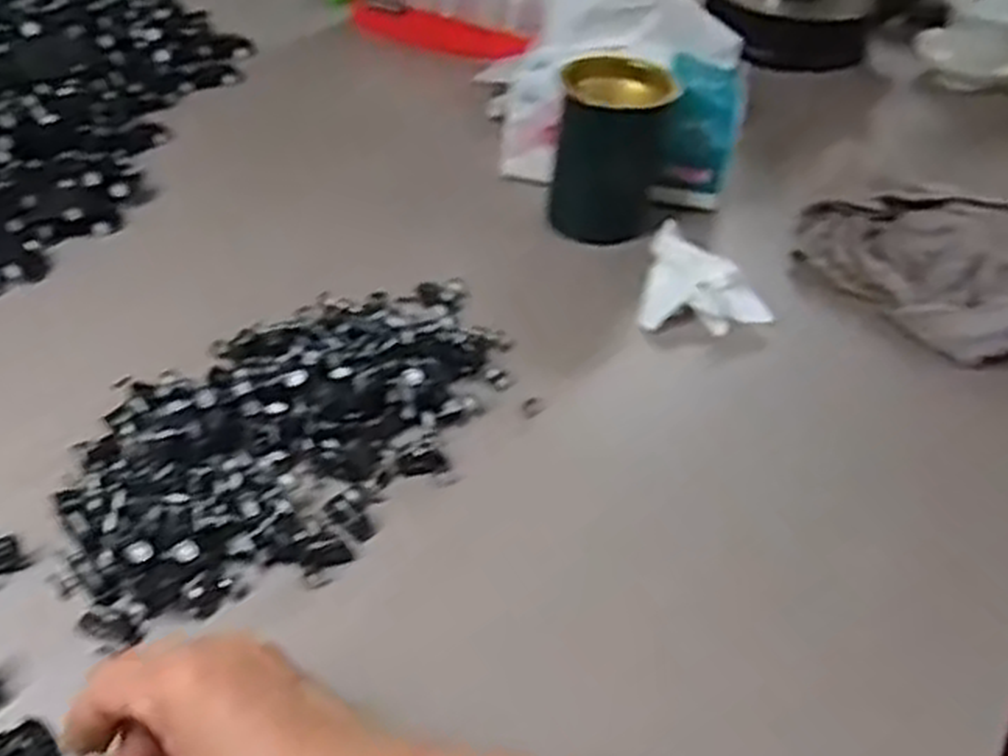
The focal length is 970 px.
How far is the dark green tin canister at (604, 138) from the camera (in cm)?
66.9
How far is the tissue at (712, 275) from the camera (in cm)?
62.0
